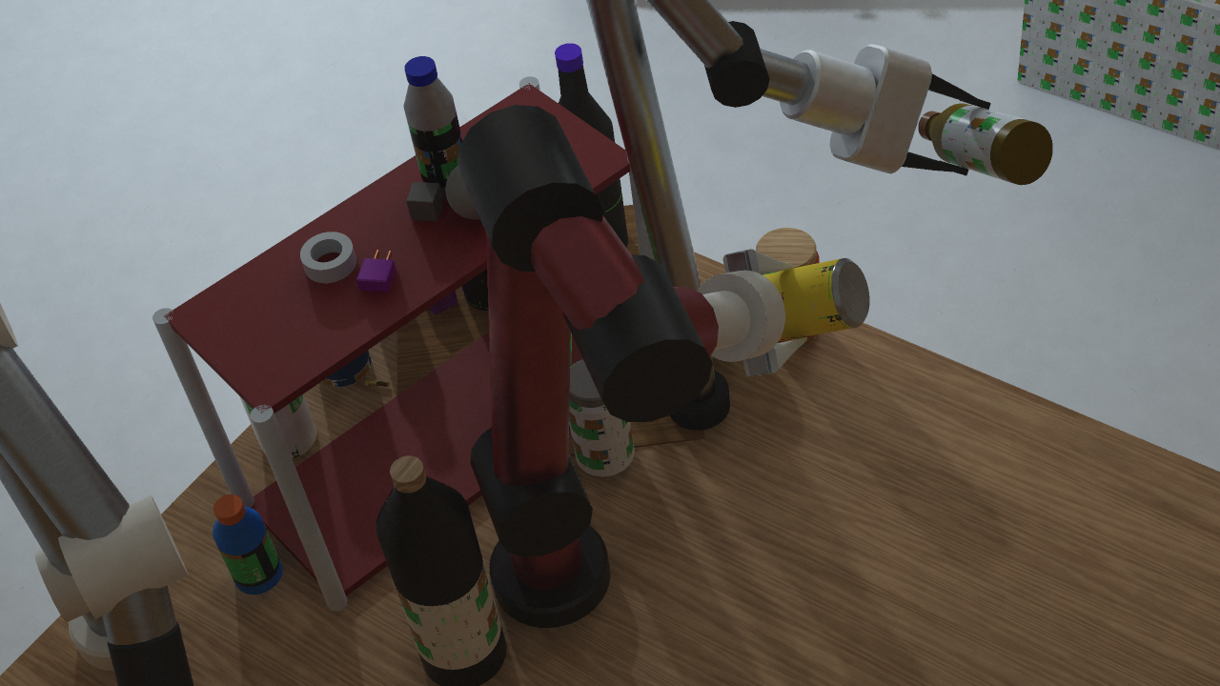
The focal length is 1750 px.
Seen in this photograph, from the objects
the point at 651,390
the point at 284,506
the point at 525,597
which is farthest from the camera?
the point at 284,506

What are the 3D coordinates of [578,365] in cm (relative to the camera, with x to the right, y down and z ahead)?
(-3.4, 2.4, 185.2)

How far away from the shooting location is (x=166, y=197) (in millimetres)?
3521

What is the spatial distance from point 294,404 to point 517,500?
0.388 meters

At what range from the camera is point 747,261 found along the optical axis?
1.580 m

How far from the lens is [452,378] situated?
2026mm

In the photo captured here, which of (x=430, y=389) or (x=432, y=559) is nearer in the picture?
(x=432, y=559)

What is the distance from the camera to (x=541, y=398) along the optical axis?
1.578 metres

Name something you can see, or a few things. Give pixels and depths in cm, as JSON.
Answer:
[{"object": "bottle", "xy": [989, 142], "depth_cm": 165.6}]

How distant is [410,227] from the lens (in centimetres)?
175.4

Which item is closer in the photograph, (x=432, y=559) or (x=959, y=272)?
(x=432, y=559)

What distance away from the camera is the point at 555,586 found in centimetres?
179.0

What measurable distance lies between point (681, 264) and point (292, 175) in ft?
6.282

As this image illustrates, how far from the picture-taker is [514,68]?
12.066ft

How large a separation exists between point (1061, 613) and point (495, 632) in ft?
1.861

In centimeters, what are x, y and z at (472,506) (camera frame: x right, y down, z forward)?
(-15.1, 17.9, 191.7)

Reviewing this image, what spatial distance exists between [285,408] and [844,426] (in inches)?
24.33

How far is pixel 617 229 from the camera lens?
2.111 m
